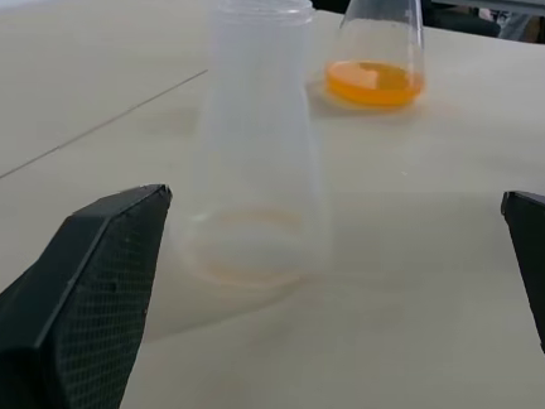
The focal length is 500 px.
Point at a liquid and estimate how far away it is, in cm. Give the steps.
Pixel: (372, 83)
Edge pixels: (326, 80), (423, 88)
Size in pixels = sqrt((423 - 326)^2 + (88 - 80)^2) = 97 px
True size ≈ 8.8 cm
Distance from the camera = focal length * true size / size in pixels = 500 * 8.8 / 97 = 45.4 cm
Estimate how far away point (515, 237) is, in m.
0.099
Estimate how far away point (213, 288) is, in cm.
23.6
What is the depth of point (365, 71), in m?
0.429
